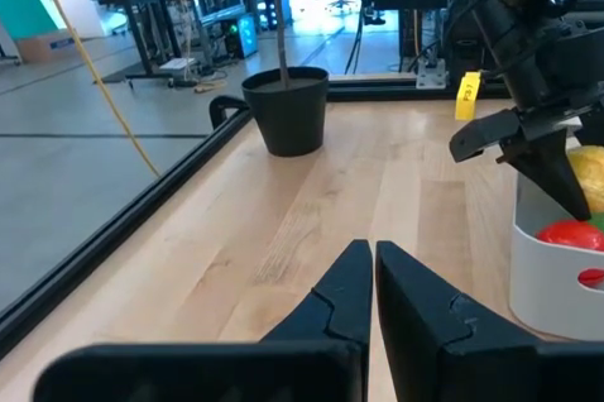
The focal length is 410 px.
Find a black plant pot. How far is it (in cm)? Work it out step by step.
Location: (288, 109)
Edge pixels: (252, 111), (324, 111)
Size in pixels = 324 - 252 = 72 px
Real size ≈ 9.5 cm
Distance from the camera = focal length · real size / size in pixels = 410 · 9.5 / 72 = 54.1 cm
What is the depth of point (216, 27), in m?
4.935
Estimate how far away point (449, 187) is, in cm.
46.3
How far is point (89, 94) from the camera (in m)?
4.324
